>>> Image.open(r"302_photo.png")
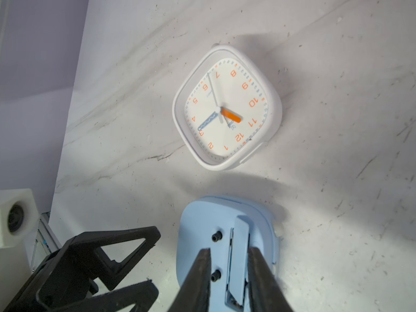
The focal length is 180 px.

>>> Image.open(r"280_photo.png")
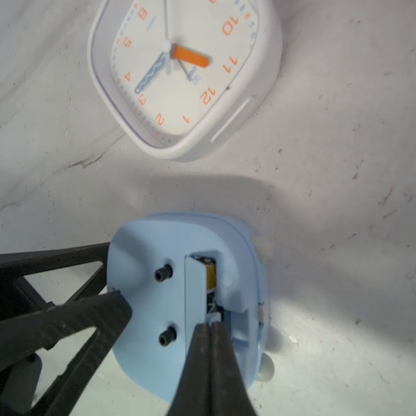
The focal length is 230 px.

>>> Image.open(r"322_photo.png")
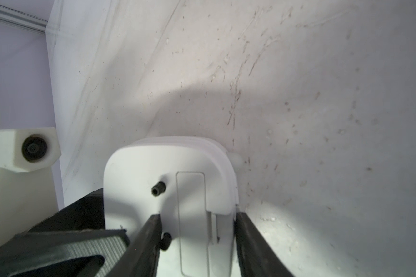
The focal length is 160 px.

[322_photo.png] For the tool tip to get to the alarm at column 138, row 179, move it 1.5 inches to the left, 0.6 inches up and 0.6 inches forward.
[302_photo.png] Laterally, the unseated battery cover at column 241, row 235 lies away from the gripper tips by 0.4 inches to the right.
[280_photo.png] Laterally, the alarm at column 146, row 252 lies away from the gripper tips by 1.3 inches to the left.
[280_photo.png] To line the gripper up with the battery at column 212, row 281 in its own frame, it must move 0.4 inches up.
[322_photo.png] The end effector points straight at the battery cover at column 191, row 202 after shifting 0.1 inches to the left and 0.6 inches up.
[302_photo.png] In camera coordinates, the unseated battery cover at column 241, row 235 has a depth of 5.5 inches.
